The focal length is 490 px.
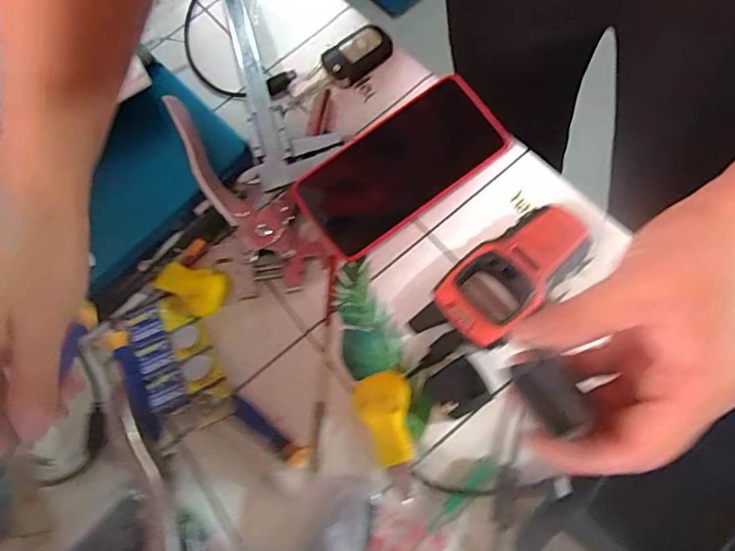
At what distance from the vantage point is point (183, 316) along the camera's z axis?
1.237ft

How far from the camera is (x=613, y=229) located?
0.349 meters

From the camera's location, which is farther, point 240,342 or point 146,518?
point 240,342

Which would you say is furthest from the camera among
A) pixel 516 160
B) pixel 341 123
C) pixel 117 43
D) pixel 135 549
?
pixel 341 123

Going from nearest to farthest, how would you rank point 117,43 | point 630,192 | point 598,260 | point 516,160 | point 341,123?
point 117,43, point 598,260, point 516,160, point 341,123, point 630,192

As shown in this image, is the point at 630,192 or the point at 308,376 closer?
the point at 308,376

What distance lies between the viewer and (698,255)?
176mm

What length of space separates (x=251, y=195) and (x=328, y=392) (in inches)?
6.94

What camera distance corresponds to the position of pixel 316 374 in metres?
0.352

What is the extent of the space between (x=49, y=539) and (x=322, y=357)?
8.66 inches

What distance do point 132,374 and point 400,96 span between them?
1.021 feet

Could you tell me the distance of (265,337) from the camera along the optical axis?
1.204 ft

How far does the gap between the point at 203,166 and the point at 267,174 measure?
0.166 feet

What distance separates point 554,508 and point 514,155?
25.1 cm

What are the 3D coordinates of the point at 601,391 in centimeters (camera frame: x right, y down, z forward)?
(9.9, 4.9, 20.6)

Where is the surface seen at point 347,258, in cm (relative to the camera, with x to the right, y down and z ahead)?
(-1.6, -1.3, 37.2)

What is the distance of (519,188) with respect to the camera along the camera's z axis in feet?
1.228

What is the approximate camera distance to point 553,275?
0.327 meters

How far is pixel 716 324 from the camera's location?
0.169m

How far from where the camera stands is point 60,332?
9.20 inches

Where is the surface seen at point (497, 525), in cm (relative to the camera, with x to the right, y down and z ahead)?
(7.8, 15.0, 29.3)

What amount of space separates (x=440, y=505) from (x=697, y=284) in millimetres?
201

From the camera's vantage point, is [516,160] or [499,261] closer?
[499,261]
